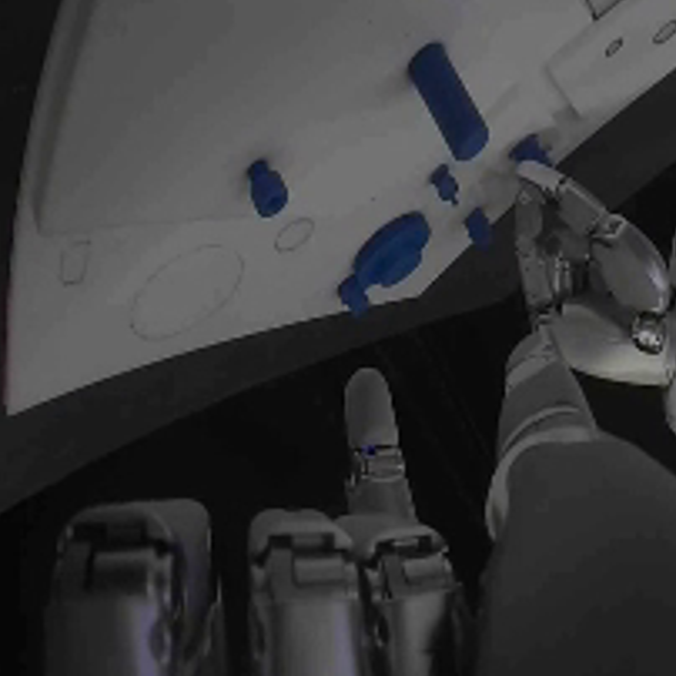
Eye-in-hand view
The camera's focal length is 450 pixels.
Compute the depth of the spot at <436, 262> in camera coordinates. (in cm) 44.4cm
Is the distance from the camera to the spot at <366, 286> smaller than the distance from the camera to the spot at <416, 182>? no
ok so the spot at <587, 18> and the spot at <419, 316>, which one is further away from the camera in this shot the spot at <419, 316>
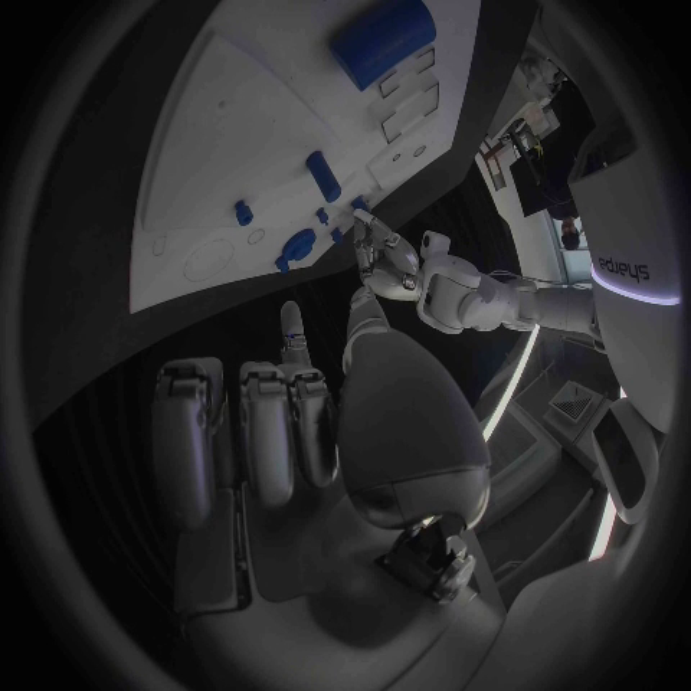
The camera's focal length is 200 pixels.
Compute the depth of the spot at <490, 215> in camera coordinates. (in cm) 129.8cm
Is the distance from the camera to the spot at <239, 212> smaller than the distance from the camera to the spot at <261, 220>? yes
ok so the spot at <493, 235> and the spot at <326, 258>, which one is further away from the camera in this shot the spot at <493, 235>
